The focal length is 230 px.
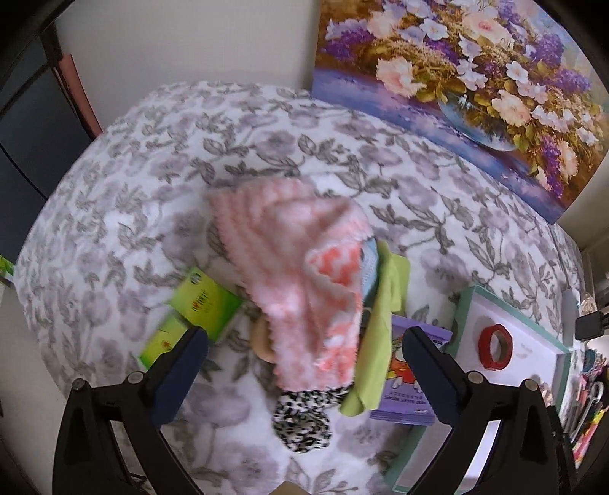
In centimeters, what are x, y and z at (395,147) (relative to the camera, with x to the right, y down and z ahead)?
(14.9, -18.4, 32.4)

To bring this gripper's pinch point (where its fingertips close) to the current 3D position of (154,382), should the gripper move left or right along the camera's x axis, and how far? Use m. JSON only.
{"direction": "left", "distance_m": 0.051}

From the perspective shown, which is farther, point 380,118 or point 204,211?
point 380,118

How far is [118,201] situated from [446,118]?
56.4cm

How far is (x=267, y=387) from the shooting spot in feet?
0.641

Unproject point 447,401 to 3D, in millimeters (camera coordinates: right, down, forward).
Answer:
(52, 50, 62)

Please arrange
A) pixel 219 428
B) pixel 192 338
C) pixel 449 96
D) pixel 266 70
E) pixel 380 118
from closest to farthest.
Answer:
pixel 192 338 < pixel 219 428 < pixel 449 96 < pixel 380 118 < pixel 266 70

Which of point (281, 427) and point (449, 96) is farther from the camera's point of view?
point (449, 96)

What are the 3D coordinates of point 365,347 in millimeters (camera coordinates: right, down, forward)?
(48, 66, 168)

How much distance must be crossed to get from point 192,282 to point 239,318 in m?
0.058

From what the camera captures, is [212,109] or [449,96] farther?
[212,109]

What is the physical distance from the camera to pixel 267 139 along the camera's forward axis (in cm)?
32.2

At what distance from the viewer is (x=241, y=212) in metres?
0.222

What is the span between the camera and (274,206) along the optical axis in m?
0.210

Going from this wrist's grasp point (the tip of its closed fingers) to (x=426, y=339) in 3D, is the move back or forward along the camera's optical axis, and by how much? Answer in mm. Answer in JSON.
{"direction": "back", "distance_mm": 41}

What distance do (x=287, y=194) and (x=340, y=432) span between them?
238mm

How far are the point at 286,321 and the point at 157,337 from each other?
0.131 metres

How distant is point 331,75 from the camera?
12.79 inches

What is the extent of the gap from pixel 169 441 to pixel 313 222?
0.885 feet

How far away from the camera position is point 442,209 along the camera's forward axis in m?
0.273

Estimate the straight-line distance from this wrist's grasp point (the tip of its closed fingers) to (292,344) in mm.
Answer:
56

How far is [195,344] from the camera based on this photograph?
0.093 meters

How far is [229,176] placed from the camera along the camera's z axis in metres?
0.291

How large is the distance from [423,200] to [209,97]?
471mm

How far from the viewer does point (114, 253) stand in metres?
0.244

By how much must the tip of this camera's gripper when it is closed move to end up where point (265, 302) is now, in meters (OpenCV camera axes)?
(-0.028, -0.004, 0.044)

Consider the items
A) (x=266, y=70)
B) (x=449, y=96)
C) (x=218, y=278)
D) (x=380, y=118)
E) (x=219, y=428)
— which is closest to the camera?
(x=219, y=428)
